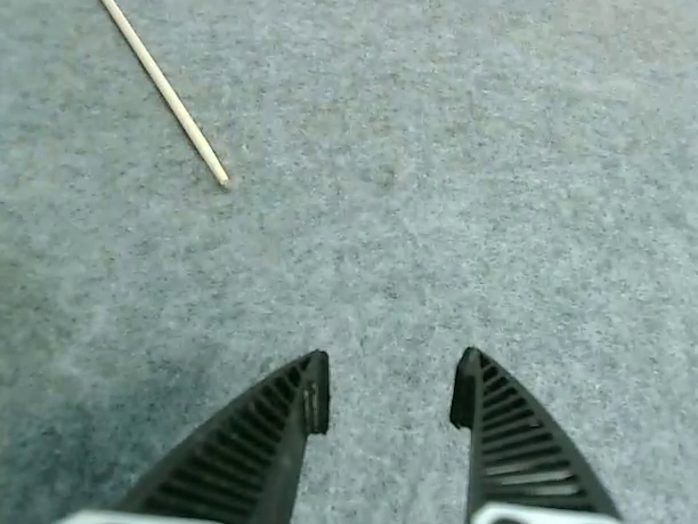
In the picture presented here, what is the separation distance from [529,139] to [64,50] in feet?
0.790

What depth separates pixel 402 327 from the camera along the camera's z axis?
0.195 m

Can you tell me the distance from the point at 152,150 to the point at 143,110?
0.088 feet

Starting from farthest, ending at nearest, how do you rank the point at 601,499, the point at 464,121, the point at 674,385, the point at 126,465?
1. the point at 464,121
2. the point at 674,385
3. the point at 126,465
4. the point at 601,499

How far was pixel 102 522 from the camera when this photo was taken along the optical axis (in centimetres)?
7.3

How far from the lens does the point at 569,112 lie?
0.289 meters

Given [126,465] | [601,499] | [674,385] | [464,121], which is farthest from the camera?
[464,121]

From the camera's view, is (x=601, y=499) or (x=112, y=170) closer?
(x=601, y=499)

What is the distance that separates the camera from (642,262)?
0.765ft

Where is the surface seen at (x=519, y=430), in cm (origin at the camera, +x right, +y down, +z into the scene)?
(3.2, 3.2, 9.5)

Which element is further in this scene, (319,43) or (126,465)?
(319,43)

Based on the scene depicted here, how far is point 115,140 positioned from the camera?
232 millimetres

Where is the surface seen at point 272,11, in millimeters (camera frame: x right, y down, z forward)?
(-45, -146, 306)

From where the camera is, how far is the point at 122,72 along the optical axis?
25.9 centimetres

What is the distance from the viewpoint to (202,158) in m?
0.233

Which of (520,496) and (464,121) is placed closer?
(520,496)

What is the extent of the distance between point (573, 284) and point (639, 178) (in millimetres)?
89

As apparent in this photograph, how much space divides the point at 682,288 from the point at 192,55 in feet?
0.870

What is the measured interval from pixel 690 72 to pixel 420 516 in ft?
1.105

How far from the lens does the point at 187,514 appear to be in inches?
3.12

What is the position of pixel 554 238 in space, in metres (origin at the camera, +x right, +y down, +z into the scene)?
(0.095, -0.011, 0.234)

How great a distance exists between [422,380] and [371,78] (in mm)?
174

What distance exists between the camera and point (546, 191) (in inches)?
9.86
